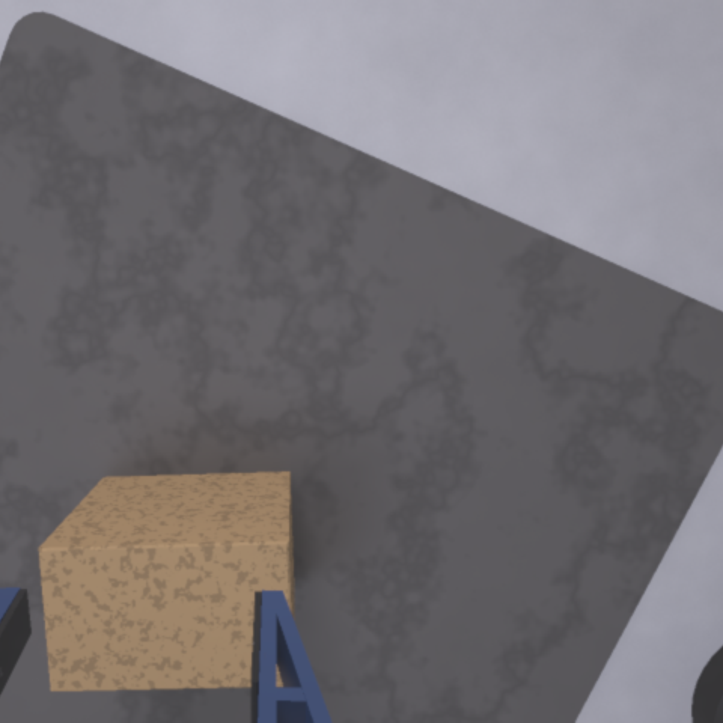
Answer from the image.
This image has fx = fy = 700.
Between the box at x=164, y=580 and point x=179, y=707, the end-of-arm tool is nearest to the box.
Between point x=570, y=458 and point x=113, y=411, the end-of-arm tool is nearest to point x=113, y=411.
